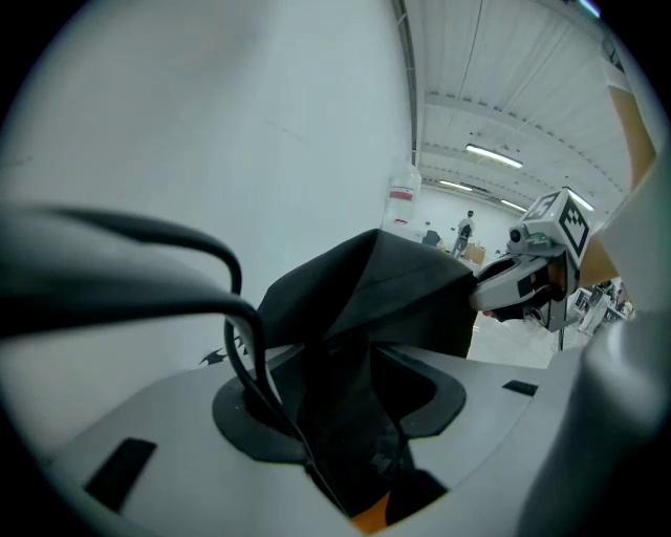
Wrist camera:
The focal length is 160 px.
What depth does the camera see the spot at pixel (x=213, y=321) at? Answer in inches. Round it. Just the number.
8
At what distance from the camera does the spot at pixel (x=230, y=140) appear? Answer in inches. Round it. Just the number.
6
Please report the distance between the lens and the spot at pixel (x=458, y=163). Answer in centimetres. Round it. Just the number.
287
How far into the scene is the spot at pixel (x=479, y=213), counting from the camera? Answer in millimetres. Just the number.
4296
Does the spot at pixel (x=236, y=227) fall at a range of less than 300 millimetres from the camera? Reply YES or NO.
YES
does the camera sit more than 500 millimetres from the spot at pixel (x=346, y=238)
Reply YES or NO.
YES
